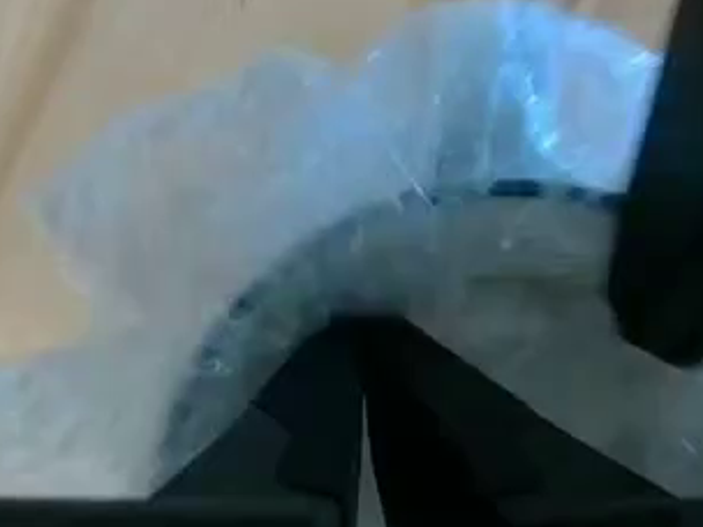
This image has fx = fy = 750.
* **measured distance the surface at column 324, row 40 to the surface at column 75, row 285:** 8.1 centimetres.
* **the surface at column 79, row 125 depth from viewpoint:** 16.9 centimetres.
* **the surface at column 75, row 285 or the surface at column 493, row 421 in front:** The surface at column 493, row 421.
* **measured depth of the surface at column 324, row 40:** 16.8 centimetres.
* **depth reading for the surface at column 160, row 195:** 16.9 centimetres.
